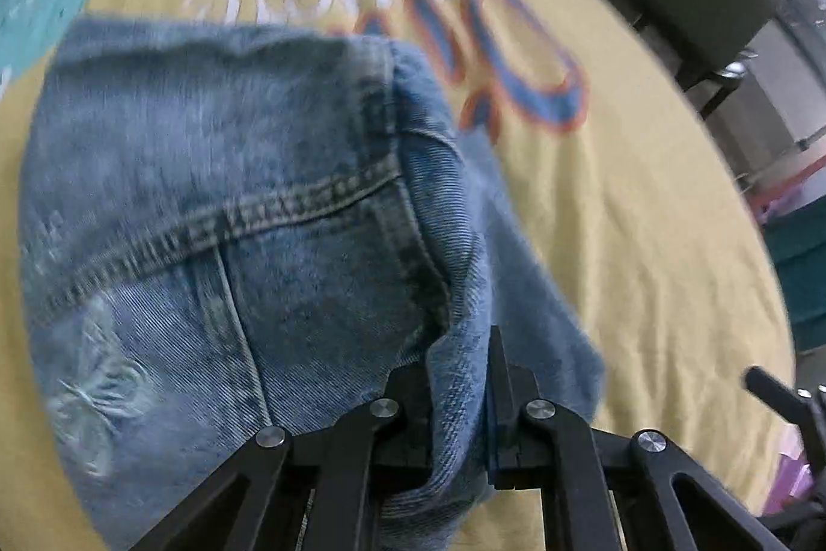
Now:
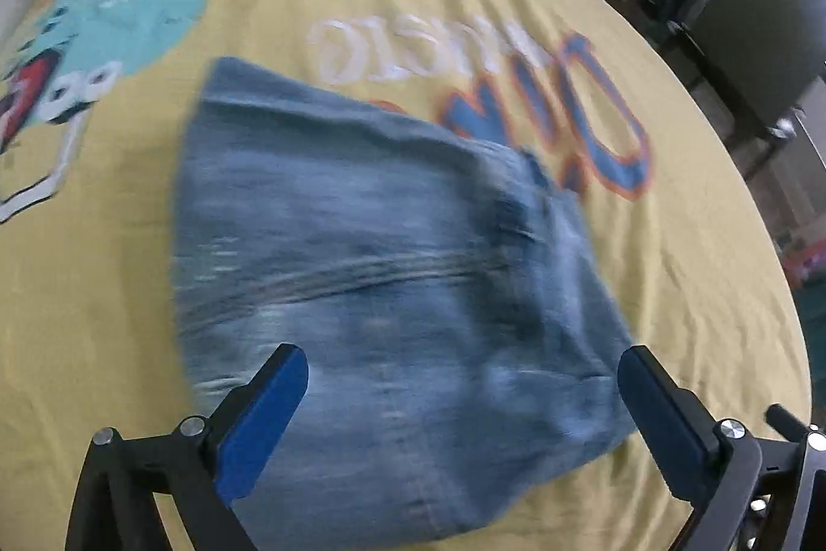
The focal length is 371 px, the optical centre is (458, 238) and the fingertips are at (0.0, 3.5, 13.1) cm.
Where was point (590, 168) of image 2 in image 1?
[506, 101]
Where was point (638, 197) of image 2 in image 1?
[569, 132]
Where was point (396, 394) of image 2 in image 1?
[249, 407]
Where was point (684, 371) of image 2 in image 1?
[646, 340]
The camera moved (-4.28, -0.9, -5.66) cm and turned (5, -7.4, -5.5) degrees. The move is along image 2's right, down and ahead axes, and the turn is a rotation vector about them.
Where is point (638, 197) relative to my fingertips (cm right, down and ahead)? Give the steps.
Same point in image 1: (569, 132)
Lens distortion: too large to triangulate
Estimated depth: about 31.3 cm
Right of the camera: about 16.7 cm
Down from the camera: about -3.8 cm
Offset = (right, down, depth) - fingertips = (16.7, -3.8, 31.3) - (0.0, 3.5, 13.1) = (16.7, -7.3, 18.2) cm
Between the fingers? no
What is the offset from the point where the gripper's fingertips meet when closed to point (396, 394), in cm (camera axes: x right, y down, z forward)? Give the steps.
Same point in image 1: (249, 407)
Lens distortion: too large to triangulate
Estimated depth: about 18.1 cm
Right of the camera: about -3.3 cm
Down from the camera: about 8.2 cm
Offset = (right, down, depth) - fingertips = (-3.3, 8.2, 18.1) - (0.0, 3.5, 13.1) = (-3.3, 4.7, 5.0) cm
Between the fingers? no
